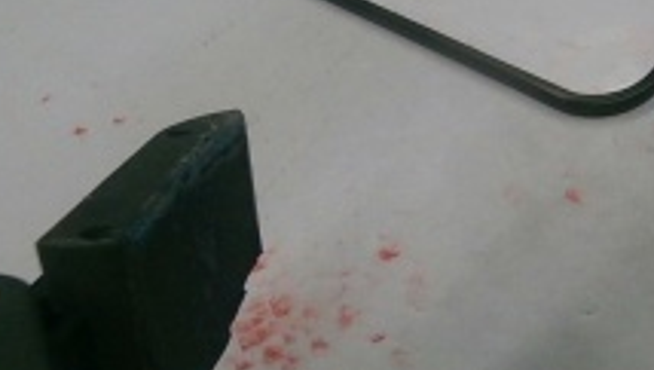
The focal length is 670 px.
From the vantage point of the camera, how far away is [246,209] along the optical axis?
0.112 meters

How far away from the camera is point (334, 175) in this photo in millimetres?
175

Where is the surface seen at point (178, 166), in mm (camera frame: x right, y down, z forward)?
(-19, -2, 94)

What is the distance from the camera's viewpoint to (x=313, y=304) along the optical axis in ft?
0.507

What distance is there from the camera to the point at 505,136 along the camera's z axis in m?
0.166

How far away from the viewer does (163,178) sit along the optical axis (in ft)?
0.299

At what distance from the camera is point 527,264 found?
0.143 m

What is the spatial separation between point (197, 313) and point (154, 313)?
0.011 metres

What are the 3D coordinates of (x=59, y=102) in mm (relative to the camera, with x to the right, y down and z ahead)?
(-82, -26, 228)

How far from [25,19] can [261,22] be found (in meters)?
0.095

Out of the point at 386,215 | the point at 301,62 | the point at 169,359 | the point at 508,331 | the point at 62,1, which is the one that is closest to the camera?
the point at 169,359

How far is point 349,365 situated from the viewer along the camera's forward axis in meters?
0.143

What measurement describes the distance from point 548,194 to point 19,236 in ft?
0.463

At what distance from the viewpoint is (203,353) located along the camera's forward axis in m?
0.093

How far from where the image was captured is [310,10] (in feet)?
0.720

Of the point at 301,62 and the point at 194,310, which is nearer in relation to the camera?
the point at 194,310

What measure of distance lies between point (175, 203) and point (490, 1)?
137 millimetres

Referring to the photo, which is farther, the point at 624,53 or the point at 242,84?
the point at 242,84

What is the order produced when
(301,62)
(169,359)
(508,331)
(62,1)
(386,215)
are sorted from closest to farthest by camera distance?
(169,359)
(508,331)
(386,215)
(301,62)
(62,1)

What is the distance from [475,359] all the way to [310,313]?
4.0cm

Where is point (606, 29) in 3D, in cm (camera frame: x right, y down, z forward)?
(7.7, -4.3, 17.3)

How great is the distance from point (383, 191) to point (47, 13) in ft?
0.528

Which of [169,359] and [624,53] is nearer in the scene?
[169,359]
